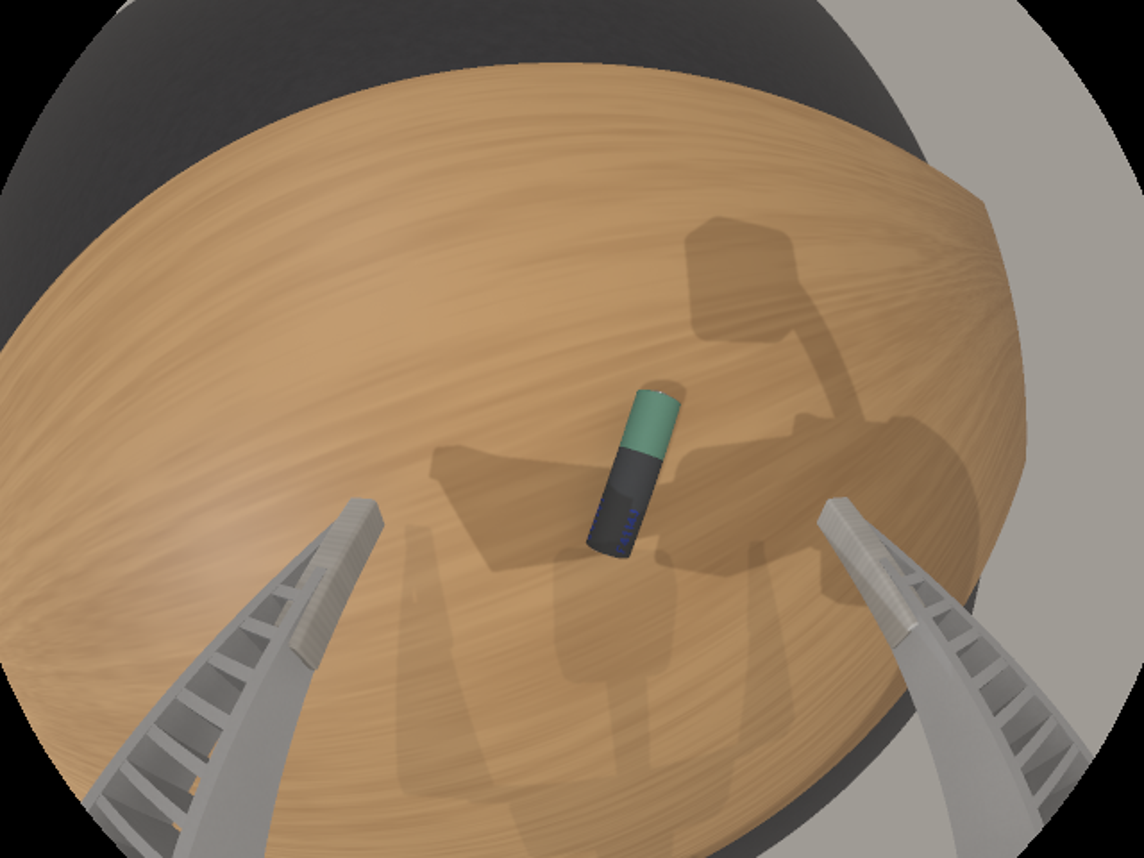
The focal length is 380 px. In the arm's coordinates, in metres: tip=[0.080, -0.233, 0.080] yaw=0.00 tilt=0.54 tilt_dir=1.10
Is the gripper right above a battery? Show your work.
Battery: at (633, 474)
Spot straight below the gripper: (567, 489)
Offset right in the picture ≈ 0.016 m
Offset up in the picture ≈ 0.006 m
Picture right, in the arm's axes = (cos(yaw), sin(yaw)) = (cos(0.00), sin(0.00)) = (1.000, 0.000)
Picture up, in the arm's axes = (-sin(yaw), cos(yaw)) = (0.000, 1.000)
Move = offset right × picture right + offset up × picture up = 0.016 × (1.000, 0.000) + 0.006 × (0.000, 1.000) = (0.016, 0.006) m
Goal = tip + move = (0.080, -0.233) + (0.016, 0.006) = (0.096, -0.227) m
Length of the move = √(0.016² + 0.006²) = 0.017 m
Lined up (within 0.02 m)? 0.017 < 0.02, so yes
